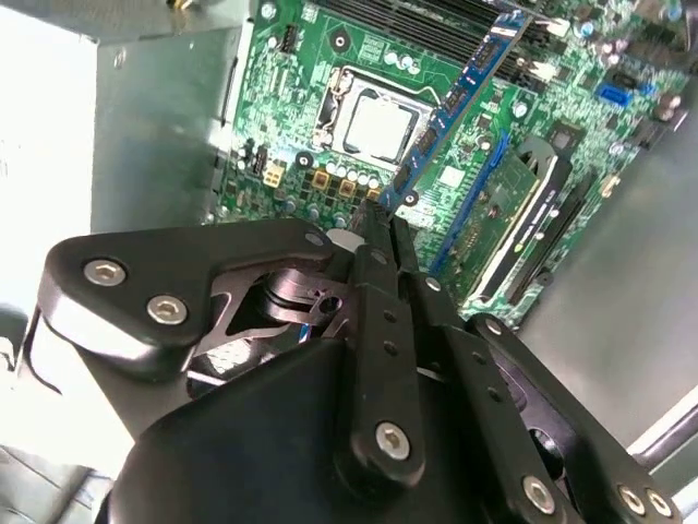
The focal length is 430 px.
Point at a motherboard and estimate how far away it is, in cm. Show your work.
Location: (347, 81)
Edges: (238, 98), (623, 170)
Size in the image = √((623 − 238)² + (170 − 98)²) = 392 px
Physical size ≈ 24.6 cm
Distance from the camera = focal length × physical size / size in the image = 430 × 24.6 / 392 = 27.0 cm
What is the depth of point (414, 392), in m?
0.077
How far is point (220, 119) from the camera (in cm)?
27.9
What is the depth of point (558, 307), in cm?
29.8
